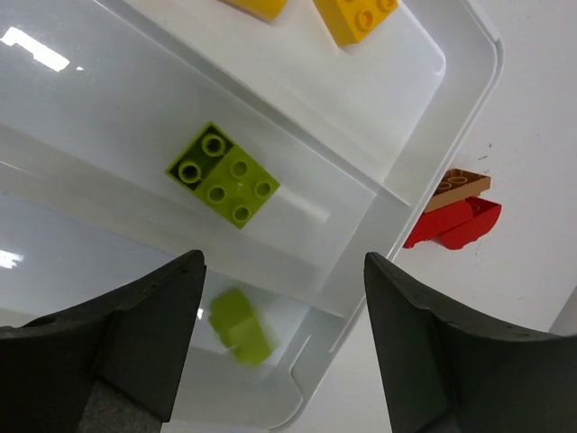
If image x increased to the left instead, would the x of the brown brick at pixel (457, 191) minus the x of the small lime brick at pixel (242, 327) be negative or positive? negative
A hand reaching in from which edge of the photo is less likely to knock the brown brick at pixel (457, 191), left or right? left
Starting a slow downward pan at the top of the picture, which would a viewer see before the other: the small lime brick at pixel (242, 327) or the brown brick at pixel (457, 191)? the brown brick
